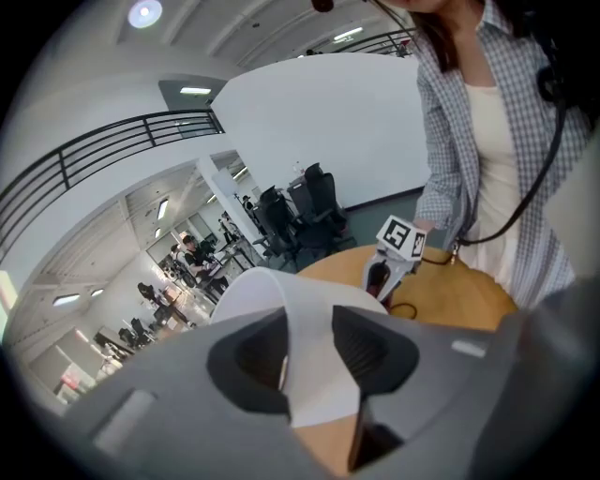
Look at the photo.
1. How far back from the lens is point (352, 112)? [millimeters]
1603
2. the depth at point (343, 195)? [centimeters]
248.2
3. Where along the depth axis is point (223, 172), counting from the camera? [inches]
67.8
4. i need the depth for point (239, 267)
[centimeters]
269.6
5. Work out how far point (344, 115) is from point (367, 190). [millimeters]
1270
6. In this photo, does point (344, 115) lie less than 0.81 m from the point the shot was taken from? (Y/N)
N
